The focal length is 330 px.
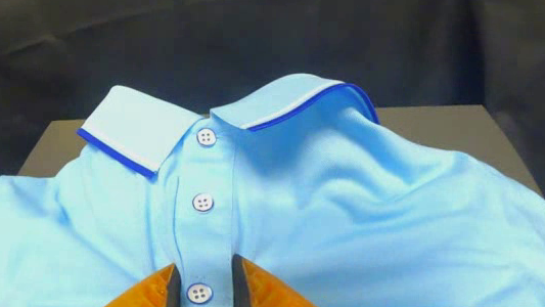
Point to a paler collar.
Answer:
(141, 124)

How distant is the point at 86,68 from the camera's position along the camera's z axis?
649mm

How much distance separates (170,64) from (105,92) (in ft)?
0.576

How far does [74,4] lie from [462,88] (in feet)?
3.257

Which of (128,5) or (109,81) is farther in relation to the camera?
(109,81)

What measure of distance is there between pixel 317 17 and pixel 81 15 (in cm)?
51.0

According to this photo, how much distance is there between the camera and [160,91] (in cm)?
73.4

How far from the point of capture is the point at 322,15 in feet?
2.170

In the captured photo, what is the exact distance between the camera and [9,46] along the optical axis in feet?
1.778

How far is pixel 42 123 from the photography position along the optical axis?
690mm

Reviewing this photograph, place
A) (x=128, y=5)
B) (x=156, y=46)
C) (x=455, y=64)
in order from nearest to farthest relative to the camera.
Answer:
(x=128, y=5)
(x=156, y=46)
(x=455, y=64)

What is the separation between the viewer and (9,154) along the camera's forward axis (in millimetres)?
692

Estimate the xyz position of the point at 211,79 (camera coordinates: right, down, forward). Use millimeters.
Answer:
(-136, -194, 735)

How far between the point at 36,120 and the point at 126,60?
0.299m

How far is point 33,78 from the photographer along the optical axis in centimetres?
61.3

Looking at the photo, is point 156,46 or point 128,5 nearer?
point 128,5

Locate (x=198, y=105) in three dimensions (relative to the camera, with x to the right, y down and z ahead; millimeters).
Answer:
(-174, -130, 778)

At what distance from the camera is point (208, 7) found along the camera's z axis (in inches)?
24.37
